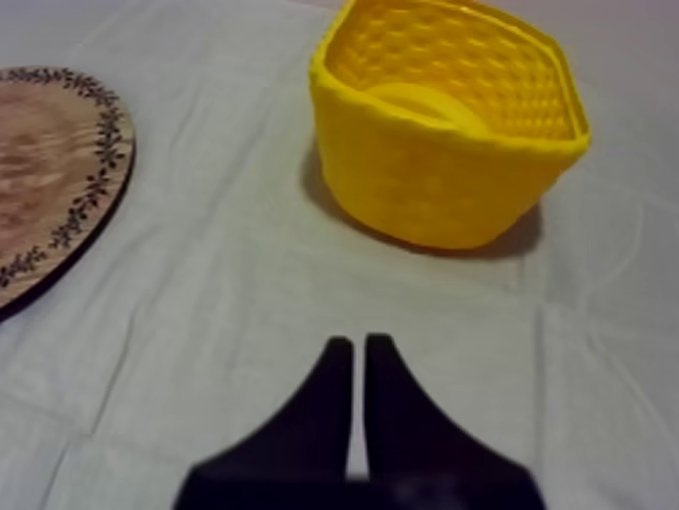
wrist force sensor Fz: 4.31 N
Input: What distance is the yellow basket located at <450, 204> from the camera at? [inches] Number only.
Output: 12.4
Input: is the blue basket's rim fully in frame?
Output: no blue basket, it's yellow
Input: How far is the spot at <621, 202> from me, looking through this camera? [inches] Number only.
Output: 17.1
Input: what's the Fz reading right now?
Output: 4.31 N
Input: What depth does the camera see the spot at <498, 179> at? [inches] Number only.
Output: 11.5
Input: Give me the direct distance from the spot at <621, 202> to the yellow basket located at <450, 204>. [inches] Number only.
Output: 9.0
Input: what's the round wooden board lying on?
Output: The round wooden board is lying on a white cloth.
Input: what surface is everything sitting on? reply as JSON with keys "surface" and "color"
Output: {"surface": "cloth", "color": "white"}
